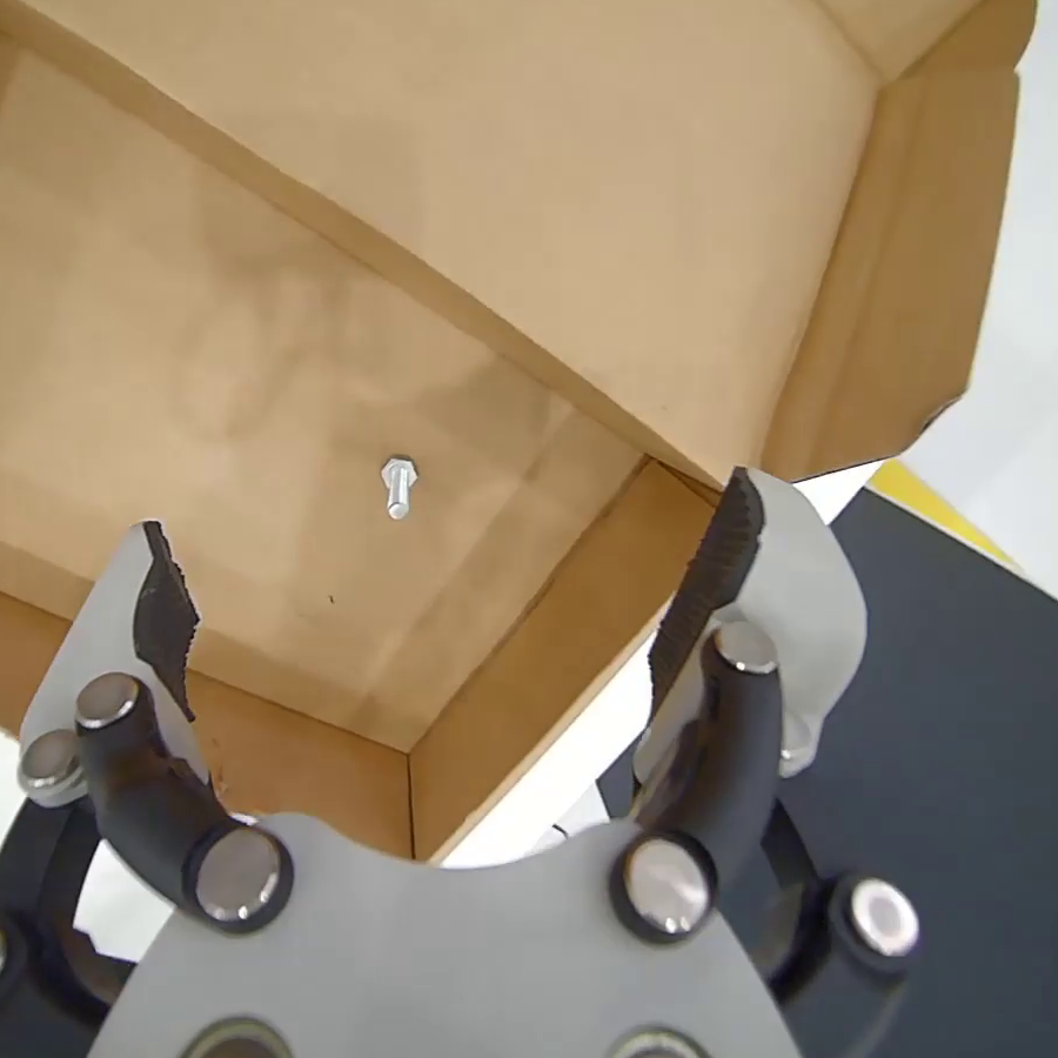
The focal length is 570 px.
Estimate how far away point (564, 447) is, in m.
0.239
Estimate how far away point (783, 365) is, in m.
0.191
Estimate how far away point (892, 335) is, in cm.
16.8
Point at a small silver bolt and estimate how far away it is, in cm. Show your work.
Location: (395, 484)
Edges: (399, 455), (399, 520)
Size in pixels = 520 - 455 = 65 px
Physical size ≈ 2.7 cm
Depth = focal length * physical size / size in pixels = 570 * 2.7 / 65 = 23.7 cm
